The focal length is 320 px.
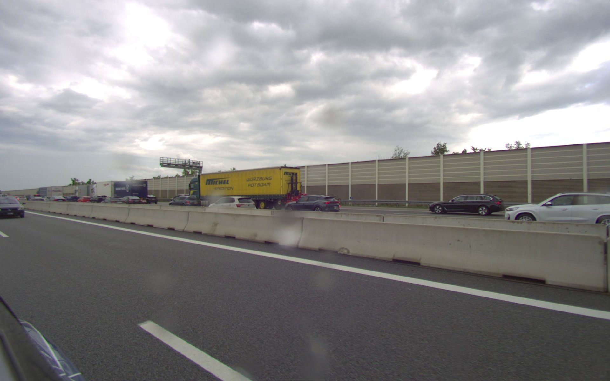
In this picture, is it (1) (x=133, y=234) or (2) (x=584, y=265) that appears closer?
(2) (x=584, y=265)

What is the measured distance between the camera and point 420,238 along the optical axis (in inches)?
253

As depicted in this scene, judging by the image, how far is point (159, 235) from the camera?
449 inches

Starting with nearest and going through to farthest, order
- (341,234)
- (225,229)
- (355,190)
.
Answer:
(341,234)
(225,229)
(355,190)

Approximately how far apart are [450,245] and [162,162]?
59423 millimetres

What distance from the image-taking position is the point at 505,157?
3150 centimetres

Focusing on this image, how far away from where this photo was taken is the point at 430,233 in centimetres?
635

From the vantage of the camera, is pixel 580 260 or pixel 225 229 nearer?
pixel 580 260

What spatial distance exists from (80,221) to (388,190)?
3186 cm

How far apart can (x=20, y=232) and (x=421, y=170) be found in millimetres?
35361

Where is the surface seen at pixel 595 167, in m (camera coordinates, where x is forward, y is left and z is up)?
(27.11, -25.25, 1.81)

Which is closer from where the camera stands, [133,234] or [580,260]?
[580,260]

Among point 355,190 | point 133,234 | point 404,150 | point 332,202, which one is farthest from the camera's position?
point 404,150

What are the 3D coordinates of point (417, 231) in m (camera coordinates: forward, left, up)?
(6.53, -2.41, -0.85)

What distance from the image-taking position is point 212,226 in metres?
11.3

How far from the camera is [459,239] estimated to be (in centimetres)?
600

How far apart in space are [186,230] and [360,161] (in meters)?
32.9

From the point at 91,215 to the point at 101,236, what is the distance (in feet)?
34.9

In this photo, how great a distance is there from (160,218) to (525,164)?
32.5 m

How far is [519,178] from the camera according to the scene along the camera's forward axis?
30.7m

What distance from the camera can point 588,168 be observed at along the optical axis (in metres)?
27.4

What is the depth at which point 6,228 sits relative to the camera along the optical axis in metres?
14.6

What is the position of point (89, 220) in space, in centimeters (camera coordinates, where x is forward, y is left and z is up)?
(1884, 1252, -178)
